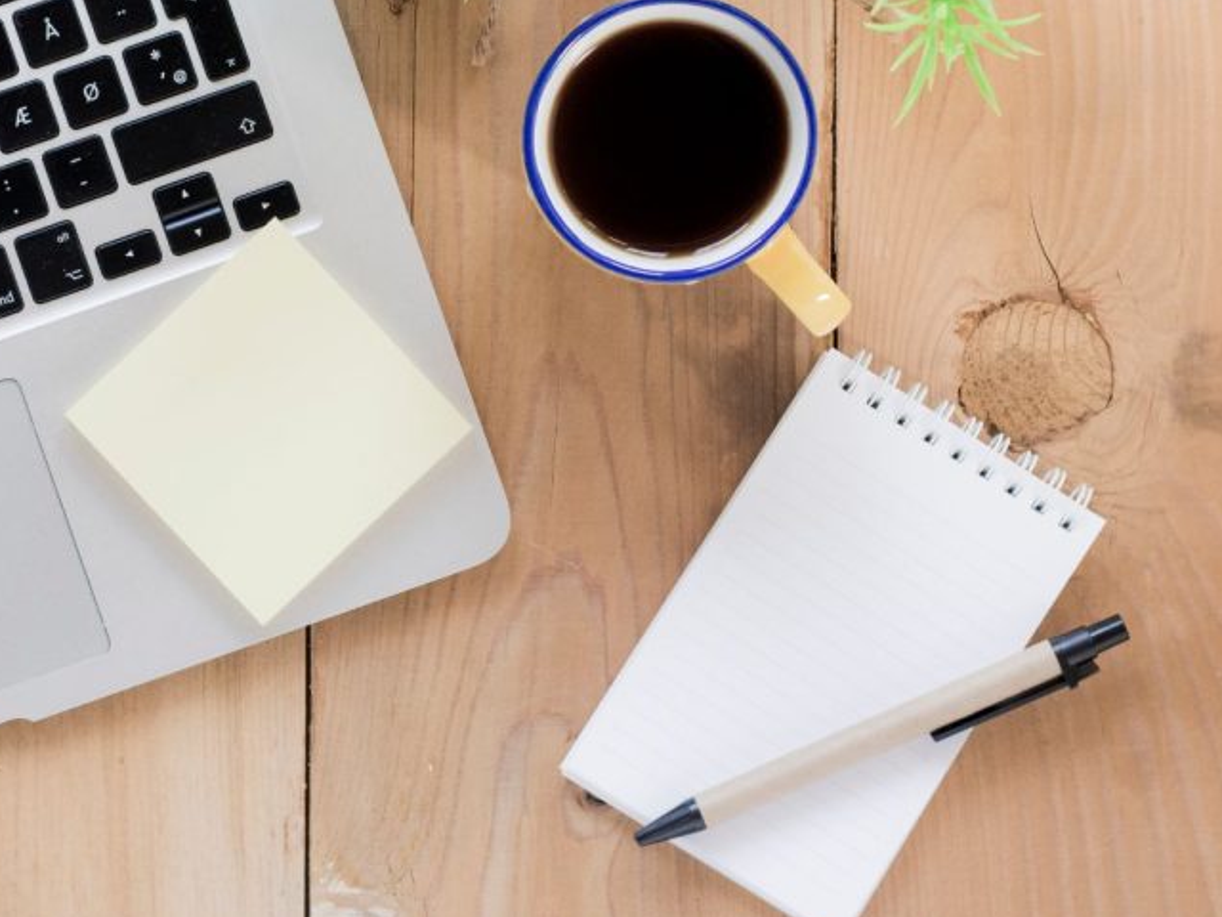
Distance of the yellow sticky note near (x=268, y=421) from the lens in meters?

0.523 metres.

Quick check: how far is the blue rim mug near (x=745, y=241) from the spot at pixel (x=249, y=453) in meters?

0.145 metres.

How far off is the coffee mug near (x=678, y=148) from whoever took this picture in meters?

0.509 metres.

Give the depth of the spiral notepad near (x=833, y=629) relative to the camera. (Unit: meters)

0.543 metres.

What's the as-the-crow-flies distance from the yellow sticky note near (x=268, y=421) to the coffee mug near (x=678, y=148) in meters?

0.133 metres.

